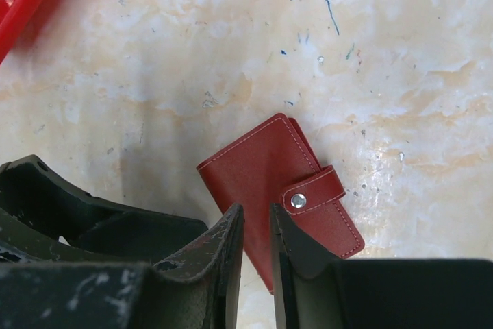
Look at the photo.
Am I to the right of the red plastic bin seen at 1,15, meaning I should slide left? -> Yes.
